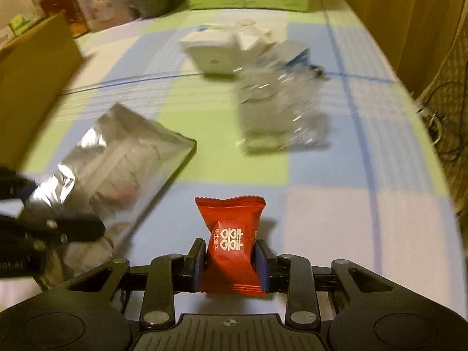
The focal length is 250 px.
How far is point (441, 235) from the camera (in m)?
0.156
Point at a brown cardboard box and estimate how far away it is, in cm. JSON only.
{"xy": [41, 73], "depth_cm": 30.9}
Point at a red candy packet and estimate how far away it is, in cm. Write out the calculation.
Location: (232, 220)
Edges: (230, 199), (230, 293)
Size in the image = 293 − 199 = 94 px
Actual size ≈ 5.4 cm
Depth = focal length × actual size / size in the image = 250 × 5.4 / 94 = 14.4 cm
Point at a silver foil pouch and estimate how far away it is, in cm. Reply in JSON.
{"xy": [126, 156], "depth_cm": 18.6}
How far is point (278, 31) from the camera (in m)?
0.358
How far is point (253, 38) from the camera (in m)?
0.303
